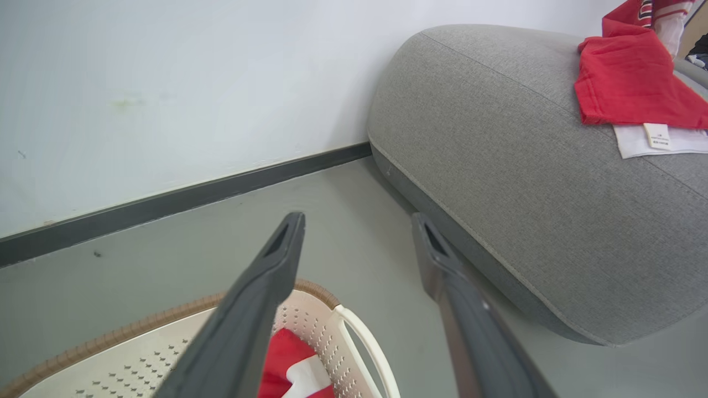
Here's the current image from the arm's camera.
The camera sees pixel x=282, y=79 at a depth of 0.43 m.
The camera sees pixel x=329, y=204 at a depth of 0.56 m.
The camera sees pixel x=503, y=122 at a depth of 0.35 m.
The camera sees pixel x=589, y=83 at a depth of 0.30 m.
